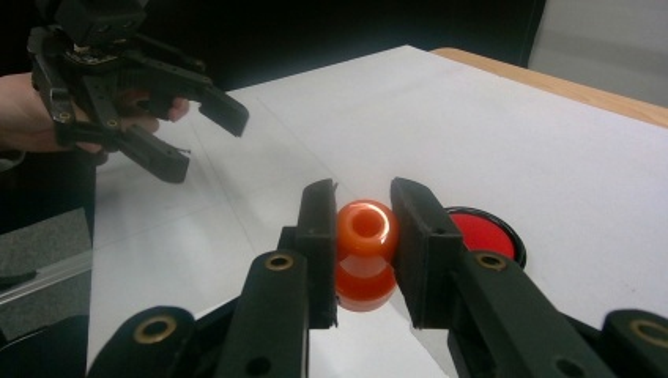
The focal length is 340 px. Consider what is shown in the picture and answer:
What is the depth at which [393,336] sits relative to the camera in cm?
18.7

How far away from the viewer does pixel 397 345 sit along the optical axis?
18.2 centimetres

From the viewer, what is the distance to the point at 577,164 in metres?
0.30

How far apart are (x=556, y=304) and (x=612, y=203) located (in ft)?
0.38

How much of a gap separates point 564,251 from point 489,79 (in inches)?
11.83

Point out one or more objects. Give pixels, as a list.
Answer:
- orange stamp (363, 254)

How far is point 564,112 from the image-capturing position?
368 millimetres

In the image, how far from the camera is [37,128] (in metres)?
0.24

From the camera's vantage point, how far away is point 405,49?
0.57m

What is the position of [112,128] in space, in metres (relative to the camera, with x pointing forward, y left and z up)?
(0.203, 0.132, 0.036)

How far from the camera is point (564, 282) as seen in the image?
8.05 inches

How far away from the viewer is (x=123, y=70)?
0.23 m

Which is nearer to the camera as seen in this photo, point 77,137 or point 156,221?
point 77,137

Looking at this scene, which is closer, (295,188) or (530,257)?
(530,257)

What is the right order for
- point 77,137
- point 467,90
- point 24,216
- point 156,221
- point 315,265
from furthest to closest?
point 24,216 > point 467,90 > point 156,221 > point 77,137 > point 315,265

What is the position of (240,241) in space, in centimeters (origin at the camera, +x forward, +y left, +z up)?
(25.5, 6.9, -4.0)

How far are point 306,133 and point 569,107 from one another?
0.29 meters

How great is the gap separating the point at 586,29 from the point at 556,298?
5.302 ft
